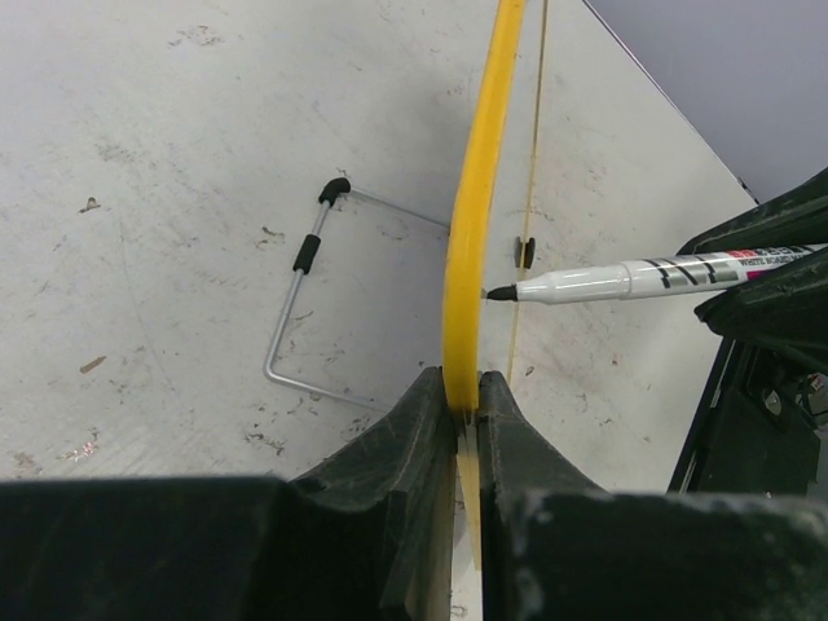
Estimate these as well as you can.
How far ahead of the fingertips is the marker, measured along the gripper's pointing direction?
1.2 centimeters.

Would the gripper have to move left or right to meet the marker?
Right.

